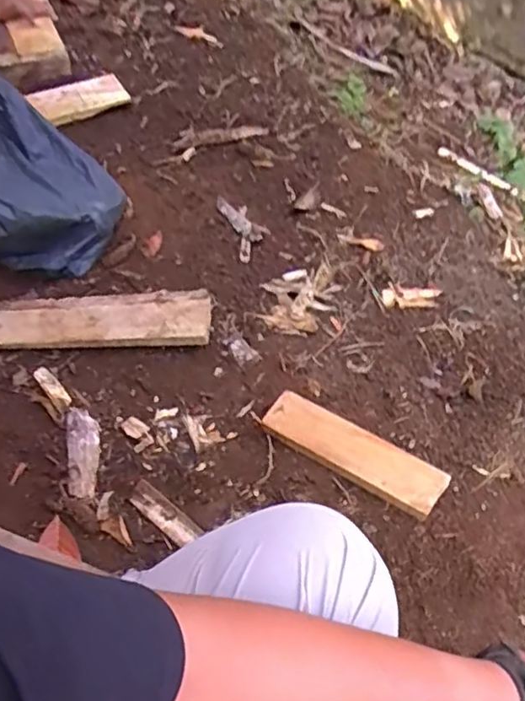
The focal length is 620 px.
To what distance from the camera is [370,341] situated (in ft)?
3.057

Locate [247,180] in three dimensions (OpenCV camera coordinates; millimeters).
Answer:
(-23, -280, 1193)

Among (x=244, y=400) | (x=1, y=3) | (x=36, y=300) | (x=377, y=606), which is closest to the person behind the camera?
(x=377, y=606)

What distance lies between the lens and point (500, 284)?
1.144 meters

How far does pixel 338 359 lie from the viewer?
894 millimetres

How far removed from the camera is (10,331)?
0.957 metres

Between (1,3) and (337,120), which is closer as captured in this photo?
(1,3)

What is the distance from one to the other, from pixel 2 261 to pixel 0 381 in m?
0.215

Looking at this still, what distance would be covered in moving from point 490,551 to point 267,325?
17.41 inches

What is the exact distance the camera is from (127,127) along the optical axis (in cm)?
130.4

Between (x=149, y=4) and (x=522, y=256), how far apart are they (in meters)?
1.027

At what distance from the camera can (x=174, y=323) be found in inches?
35.52

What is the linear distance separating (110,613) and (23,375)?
68.0cm

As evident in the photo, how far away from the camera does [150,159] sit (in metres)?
1.237

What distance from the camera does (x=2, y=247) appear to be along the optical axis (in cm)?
104.0

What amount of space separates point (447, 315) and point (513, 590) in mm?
453

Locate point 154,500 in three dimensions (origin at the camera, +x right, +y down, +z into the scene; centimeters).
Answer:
(-13.6, 19.2, 77.2)

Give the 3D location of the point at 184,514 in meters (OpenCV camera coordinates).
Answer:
(-0.097, 0.207, 0.757)

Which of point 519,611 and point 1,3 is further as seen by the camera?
point 1,3

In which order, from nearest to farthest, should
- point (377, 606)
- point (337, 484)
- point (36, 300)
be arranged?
point (377, 606) → point (337, 484) → point (36, 300)

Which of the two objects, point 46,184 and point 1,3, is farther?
point 1,3

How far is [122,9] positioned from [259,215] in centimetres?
77.5

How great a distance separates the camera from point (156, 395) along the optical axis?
88.7cm
